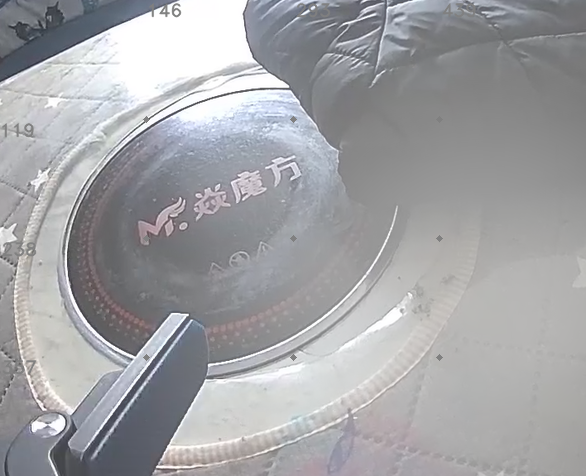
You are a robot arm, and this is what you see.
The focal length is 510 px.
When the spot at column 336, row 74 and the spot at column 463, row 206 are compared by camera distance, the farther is the spot at column 463, row 206.
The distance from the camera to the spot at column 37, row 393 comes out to 24.4 cm.
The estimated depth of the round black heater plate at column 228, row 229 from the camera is 28.8 cm.
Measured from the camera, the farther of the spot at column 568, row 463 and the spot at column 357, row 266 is the spot at column 357, row 266.
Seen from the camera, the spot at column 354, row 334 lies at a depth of 22.8 cm.
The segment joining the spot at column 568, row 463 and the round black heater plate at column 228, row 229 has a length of 20.8 cm.
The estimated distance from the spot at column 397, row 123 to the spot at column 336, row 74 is 3.7 cm.
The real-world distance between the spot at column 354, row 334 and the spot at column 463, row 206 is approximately 9.1 cm.
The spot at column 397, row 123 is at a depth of 21.3 cm.
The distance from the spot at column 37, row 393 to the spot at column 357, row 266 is 18.9 cm.
